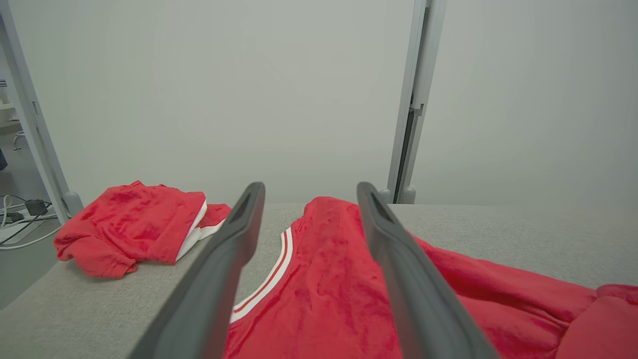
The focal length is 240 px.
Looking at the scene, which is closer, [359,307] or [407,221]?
[359,307]

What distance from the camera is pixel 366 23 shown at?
578 mm

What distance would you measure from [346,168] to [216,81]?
1.388ft

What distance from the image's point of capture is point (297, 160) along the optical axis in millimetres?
712

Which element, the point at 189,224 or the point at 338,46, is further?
the point at 338,46

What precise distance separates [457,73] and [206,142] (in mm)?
716

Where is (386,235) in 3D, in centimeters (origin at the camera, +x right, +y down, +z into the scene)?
(2.1, 1.4, 7.6)

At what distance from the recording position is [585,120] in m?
0.700

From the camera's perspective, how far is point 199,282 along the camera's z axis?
0.062 m

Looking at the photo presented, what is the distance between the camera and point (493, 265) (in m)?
0.271

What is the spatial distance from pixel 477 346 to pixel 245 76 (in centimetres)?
69.0

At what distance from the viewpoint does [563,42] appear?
0.610 m

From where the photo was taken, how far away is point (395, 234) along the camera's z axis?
76 millimetres

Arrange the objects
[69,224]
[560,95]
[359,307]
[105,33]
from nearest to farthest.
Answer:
[359,307] < [69,224] < [105,33] < [560,95]

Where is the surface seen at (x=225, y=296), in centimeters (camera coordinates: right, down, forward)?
(-2.6, 2.8, 6.5)

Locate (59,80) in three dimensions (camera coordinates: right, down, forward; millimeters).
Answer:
(-676, -289, 580)

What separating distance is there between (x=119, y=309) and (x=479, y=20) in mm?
894

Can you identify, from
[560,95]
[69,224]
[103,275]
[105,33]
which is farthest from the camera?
[560,95]

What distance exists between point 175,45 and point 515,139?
0.983 metres

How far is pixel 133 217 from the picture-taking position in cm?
32.9

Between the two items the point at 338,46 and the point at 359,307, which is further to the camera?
the point at 338,46

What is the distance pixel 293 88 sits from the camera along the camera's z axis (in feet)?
2.074

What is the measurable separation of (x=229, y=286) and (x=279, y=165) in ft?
2.176
